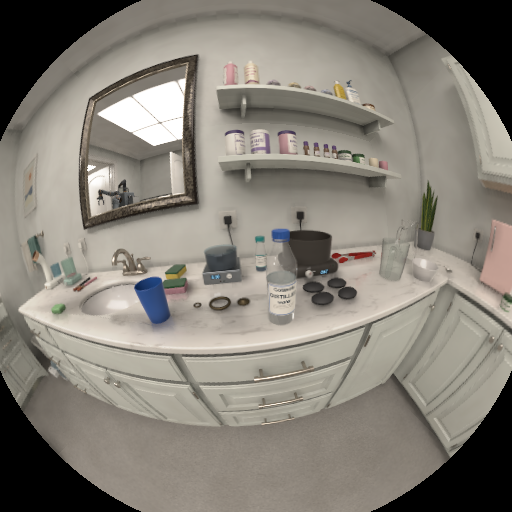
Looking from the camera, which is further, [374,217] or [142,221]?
[374,217]

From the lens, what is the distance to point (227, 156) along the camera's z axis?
532 mm

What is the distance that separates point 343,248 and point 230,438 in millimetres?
1314

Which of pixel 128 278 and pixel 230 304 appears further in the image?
pixel 128 278

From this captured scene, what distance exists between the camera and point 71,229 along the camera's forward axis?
0.64 m

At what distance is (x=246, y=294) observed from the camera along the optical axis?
20.69 inches

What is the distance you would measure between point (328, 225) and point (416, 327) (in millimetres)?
710

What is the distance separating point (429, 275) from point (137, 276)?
130.2cm

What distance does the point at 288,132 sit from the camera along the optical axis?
534 mm

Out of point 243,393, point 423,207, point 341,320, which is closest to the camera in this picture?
point 341,320

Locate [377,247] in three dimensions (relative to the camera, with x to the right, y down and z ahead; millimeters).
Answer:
(772, -54, 881)

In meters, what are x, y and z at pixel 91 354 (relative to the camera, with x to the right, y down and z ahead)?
(-0.584, 0.350, 0.318)

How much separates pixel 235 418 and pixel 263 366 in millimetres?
503

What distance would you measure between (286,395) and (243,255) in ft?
2.17

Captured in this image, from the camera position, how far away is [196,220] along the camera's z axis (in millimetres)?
765

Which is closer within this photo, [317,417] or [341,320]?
[341,320]

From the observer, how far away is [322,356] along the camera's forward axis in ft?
1.26

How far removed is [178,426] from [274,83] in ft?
6.11

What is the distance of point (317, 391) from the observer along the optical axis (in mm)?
485

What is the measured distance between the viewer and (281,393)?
438 millimetres

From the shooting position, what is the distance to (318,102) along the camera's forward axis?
0.52m

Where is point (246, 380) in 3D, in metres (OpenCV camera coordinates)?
(-0.027, 0.349, 0.384)

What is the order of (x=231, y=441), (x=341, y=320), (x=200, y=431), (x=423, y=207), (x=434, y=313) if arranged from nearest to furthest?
(x=341, y=320) → (x=434, y=313) → (x=231, y=441) → (x=200, y=431) → (x=423, y=207)
